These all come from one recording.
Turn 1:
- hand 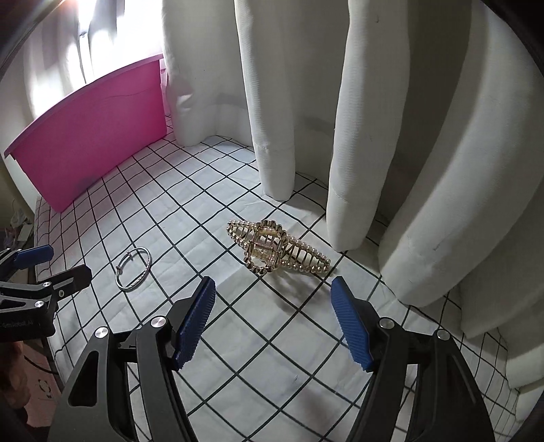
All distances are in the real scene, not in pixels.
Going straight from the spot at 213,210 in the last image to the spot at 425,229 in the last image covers 22.1 centimeters.
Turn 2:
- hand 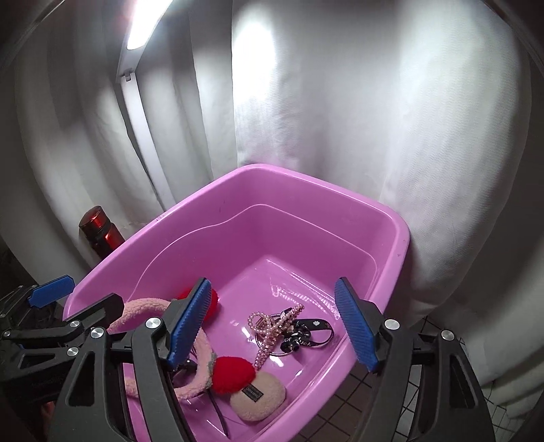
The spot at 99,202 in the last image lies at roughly 36.4 centimeters from the camera.
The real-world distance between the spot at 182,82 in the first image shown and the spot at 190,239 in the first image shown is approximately 25.8 centimeters.
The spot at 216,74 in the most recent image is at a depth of 27.7 centimeters.
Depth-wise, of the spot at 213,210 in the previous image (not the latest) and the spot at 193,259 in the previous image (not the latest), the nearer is the spot at 193,259 in the previous image (not the latest).
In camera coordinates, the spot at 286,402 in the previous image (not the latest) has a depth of 12.6 centimeters.
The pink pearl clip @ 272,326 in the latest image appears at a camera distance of 27.1 centimeters.
